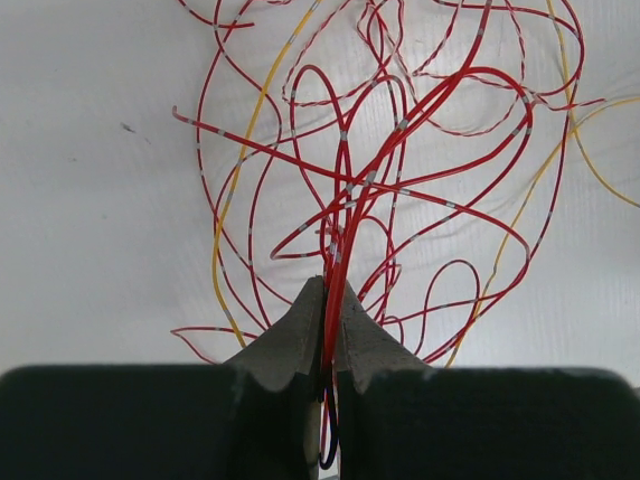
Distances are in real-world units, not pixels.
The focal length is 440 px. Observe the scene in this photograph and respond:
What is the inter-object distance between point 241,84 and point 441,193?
126 mm

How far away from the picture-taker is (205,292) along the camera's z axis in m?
0.261

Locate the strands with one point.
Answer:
[358, 190]

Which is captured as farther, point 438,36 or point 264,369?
point 438,36

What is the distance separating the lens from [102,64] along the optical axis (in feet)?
0.701

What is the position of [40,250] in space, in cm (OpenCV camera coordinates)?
(-15.6, 0.6, 24.2)

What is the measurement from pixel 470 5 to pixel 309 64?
3.47 inches

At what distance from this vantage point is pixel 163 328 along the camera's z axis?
0.875 ft

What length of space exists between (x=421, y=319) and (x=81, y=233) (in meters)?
0.209

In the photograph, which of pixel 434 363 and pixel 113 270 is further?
pixel 434 363

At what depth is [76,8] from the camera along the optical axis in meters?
0.205

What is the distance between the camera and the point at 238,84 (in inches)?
8.76

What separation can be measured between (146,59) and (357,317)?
181 mm

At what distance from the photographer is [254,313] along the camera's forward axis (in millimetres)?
270

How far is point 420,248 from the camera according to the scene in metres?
0.265

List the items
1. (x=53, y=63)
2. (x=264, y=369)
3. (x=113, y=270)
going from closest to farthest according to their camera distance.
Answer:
(x=264, y=369)
(x=53, y=63)
(x=113, y=270)

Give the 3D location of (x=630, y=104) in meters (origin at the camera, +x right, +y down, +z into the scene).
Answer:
(0.178, -0.078, 0.245)

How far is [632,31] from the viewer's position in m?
0.231
